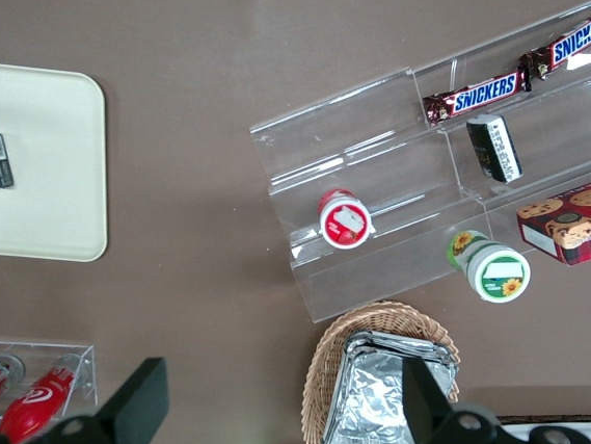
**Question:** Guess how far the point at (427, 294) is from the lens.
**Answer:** 0.620 m

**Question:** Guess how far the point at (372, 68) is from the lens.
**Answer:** 0.540 m

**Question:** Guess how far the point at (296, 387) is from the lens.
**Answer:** 0.665 m

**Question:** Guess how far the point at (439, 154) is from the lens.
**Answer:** 0.568 m

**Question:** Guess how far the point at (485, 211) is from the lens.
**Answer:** 0.468 m

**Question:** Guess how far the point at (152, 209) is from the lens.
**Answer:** 0.598 m

